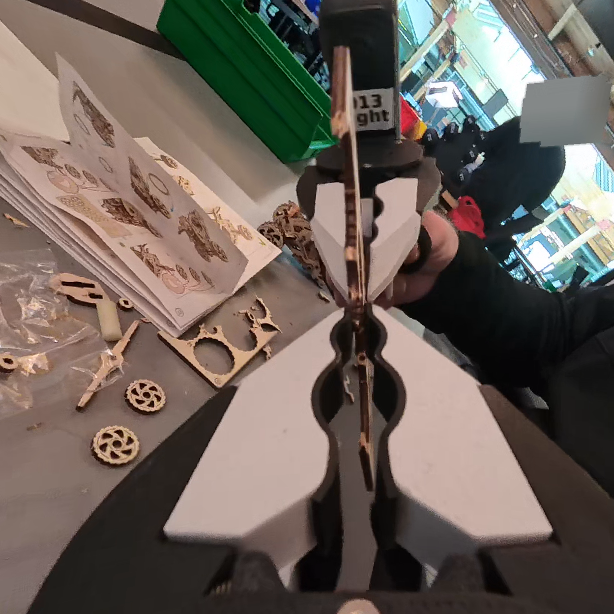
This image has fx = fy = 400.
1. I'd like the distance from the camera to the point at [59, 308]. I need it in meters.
0.246 meters
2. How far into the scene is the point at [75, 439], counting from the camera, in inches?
8.1 inches
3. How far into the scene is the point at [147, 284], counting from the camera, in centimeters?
28.3 centimeters
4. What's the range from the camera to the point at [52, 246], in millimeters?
280 millimeters
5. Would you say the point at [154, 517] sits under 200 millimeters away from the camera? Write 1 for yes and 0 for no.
1
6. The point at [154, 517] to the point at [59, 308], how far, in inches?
8.4 inches
